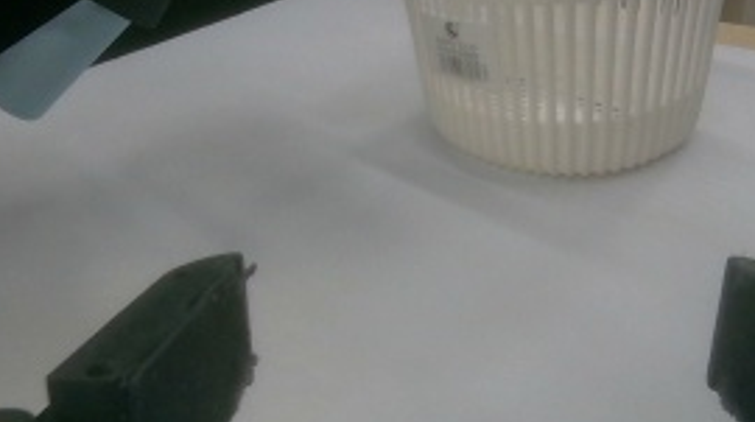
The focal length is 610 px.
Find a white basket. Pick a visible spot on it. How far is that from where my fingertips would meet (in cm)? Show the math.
Where the fingertips would meet: pixel (472, 281), depth ≈ 11.2 cm
White basket: pixel (563, 1), depth ≈ 23.8 cm
Forward = object depth - fingertip depth = 23.8 - 11.2 = 12.6 cm
Right of the fingertips ≈ 4.6 cm
Down from the fingertips ≈ -10.3 cm
Distance = √(forward² + right² + down²) = √(12.6² + 4.6² + (-10.3)²) = 16.9 cm
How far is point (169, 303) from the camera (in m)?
0.079
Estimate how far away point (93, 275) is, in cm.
27.6
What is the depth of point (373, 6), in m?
0.554
